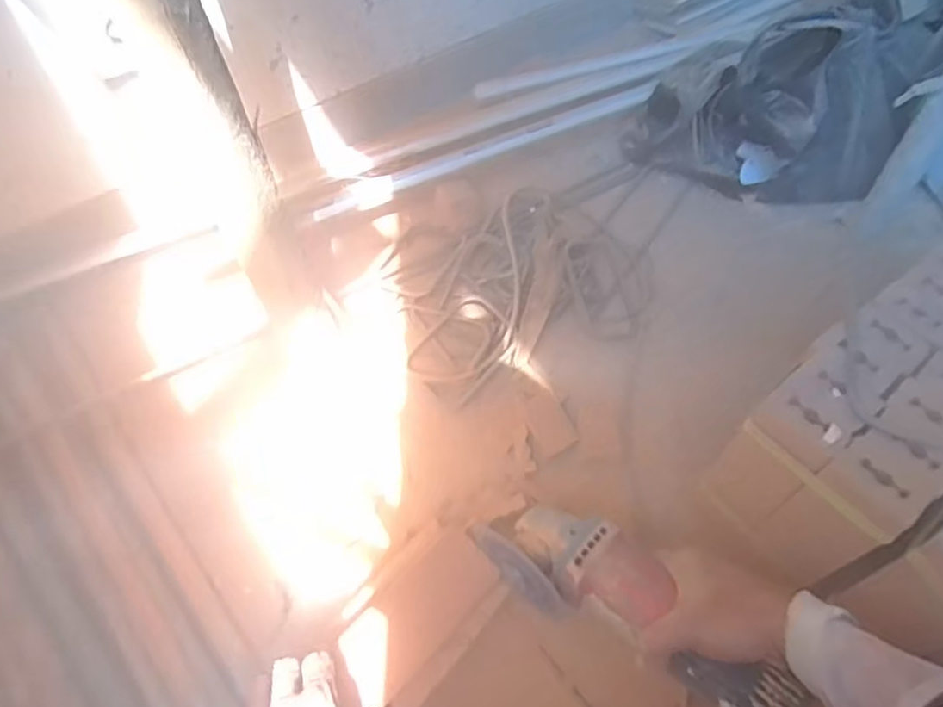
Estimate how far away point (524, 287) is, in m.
0.777
